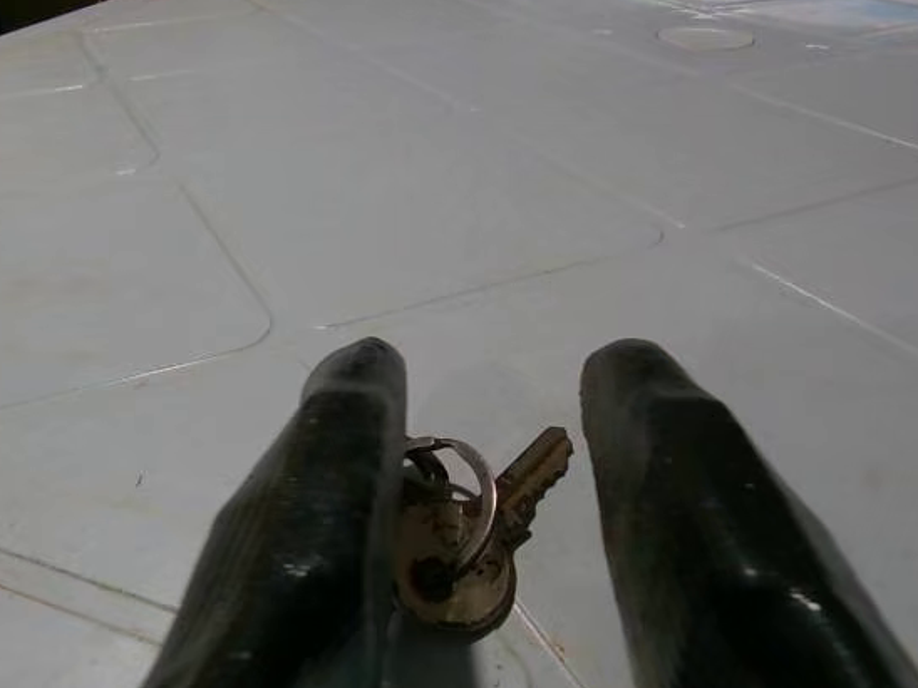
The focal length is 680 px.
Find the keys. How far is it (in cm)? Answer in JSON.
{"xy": [464, 521], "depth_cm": 10.6}
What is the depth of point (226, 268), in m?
0.176
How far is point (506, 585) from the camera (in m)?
0.100
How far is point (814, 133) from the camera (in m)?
0.241
